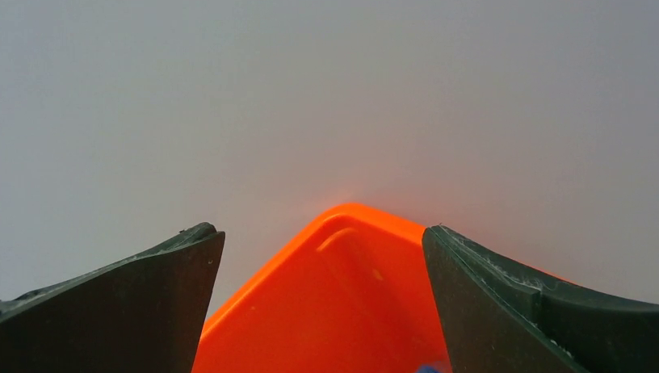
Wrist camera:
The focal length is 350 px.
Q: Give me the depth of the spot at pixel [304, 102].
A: 325 millimeters.
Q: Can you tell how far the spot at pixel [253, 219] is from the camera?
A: 396 millimeters.
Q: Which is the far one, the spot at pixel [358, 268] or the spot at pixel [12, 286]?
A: The spot at pixel [12, 286].
